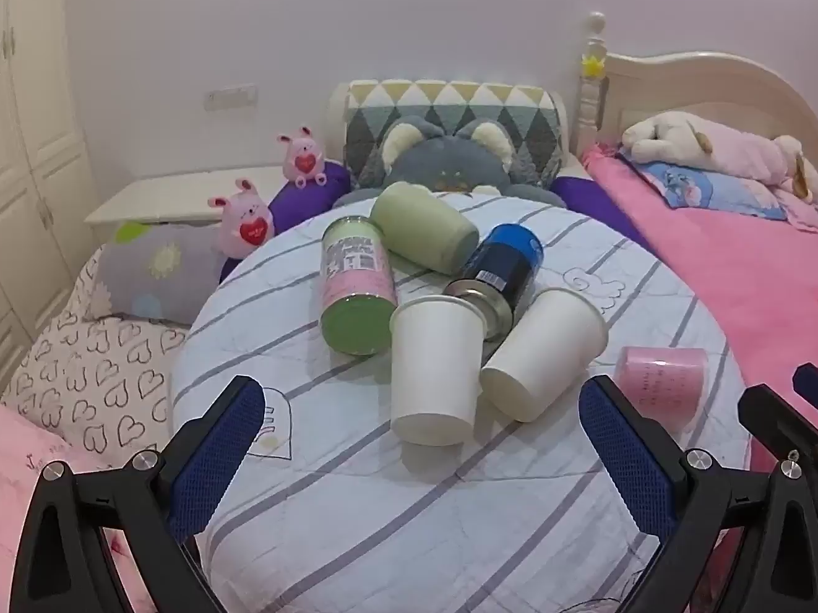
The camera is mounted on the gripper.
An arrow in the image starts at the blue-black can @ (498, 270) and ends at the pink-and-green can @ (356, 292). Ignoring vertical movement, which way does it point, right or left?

Left

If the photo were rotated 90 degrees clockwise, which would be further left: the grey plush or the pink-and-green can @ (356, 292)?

The pink-and-green can

